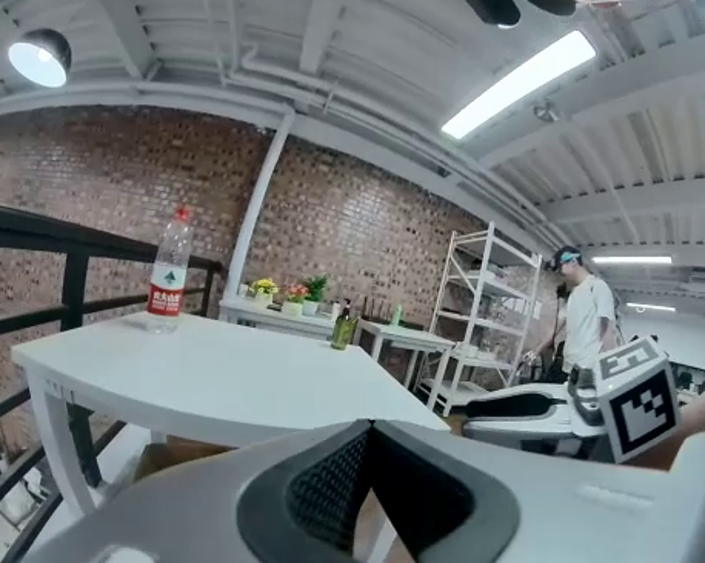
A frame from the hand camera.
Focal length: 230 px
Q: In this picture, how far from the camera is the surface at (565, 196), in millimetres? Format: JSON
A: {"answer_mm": 2289}
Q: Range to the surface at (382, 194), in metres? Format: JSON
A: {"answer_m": 2.305}
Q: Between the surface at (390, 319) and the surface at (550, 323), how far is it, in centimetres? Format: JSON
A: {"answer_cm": 322.6}
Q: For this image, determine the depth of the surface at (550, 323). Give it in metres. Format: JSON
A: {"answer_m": 3.231}
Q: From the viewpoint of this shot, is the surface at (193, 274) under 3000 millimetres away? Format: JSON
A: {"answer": true}
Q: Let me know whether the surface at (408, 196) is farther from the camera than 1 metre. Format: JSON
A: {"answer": true}
